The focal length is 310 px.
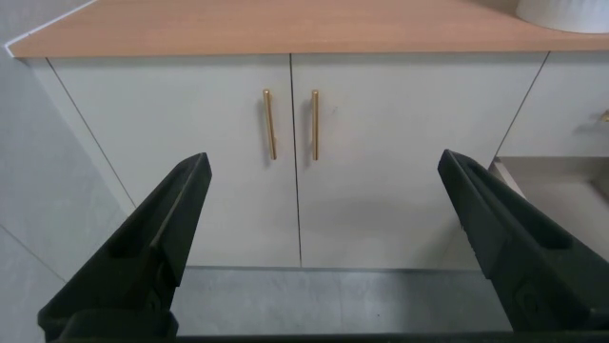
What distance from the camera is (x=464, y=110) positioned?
22.61 inches

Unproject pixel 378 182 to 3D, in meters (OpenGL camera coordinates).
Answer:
(0.170, -0.015, -0.716)

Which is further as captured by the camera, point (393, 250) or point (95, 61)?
point (393, 250)

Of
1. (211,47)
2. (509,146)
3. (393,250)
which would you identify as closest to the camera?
(211,47)

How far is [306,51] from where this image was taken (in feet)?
1.614

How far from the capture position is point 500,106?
568 millimetres

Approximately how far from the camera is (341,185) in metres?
0.723

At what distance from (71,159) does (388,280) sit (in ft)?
3.180

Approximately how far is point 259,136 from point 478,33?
42.9cm

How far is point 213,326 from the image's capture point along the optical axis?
97.4cm

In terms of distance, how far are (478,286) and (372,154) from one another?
0.722 meters

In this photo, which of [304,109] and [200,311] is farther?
[200,311]

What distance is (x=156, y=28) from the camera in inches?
21.90

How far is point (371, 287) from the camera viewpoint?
1.054m

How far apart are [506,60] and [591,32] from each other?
13.1 centimetres

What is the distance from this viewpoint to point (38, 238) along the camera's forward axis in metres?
0.554

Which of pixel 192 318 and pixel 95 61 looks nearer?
pixel 95 61

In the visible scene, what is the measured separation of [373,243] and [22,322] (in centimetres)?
78.0

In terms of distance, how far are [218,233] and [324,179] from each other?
358 millimetres

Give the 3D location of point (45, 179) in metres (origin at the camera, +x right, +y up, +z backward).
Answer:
(-0.479, -0.007, -0.564)

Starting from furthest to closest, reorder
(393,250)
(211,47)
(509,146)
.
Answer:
(393,250), (509,146), (211,47)

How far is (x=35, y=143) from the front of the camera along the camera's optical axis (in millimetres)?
543

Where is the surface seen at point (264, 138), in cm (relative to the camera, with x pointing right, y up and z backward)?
(-8.1, 7.5, -62.9)
